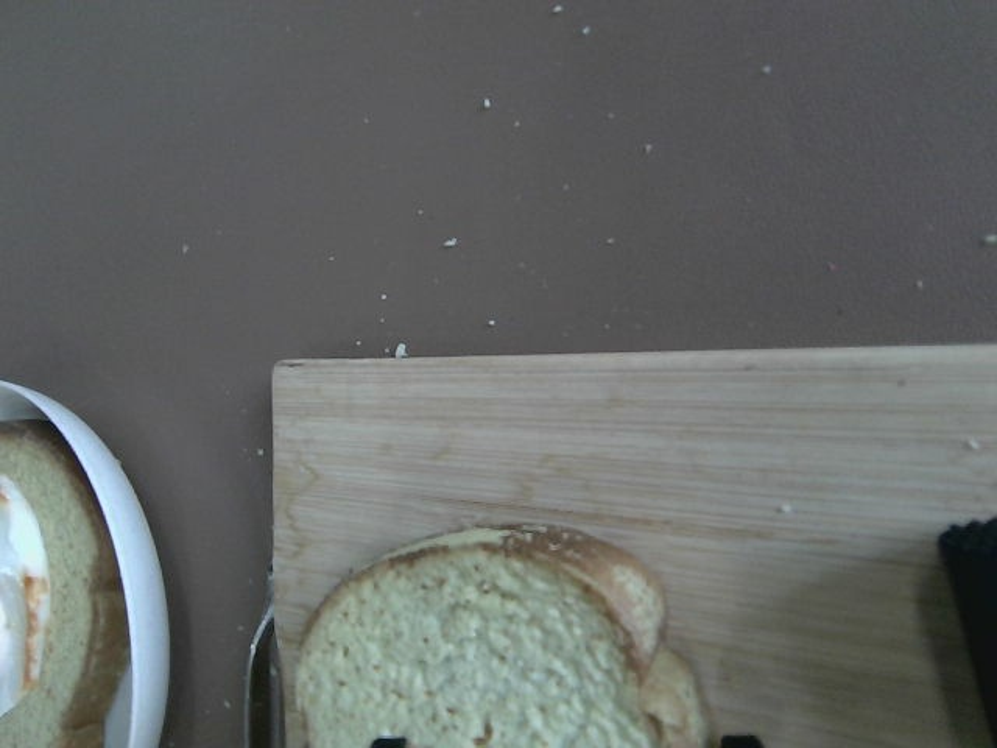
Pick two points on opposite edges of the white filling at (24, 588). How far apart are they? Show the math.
Physical size ≈ 7.5 cm
Opposite edges: (24, 499), (24, 691)
Size in the image = 691 - 499 = 192 px
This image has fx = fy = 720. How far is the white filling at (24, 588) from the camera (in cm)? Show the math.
Distance from the camera = focal length · physical size / size in the image = 720 · 7.5 / 192 = 28.1 cm
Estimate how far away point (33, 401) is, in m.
0.270
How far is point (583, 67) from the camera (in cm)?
19.2
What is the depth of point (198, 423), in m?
0.266
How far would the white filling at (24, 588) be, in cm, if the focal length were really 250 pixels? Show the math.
Distance from the camera = focal length · physical size / size in the image = 250 · 7.5 / 192 = 9.8 cm
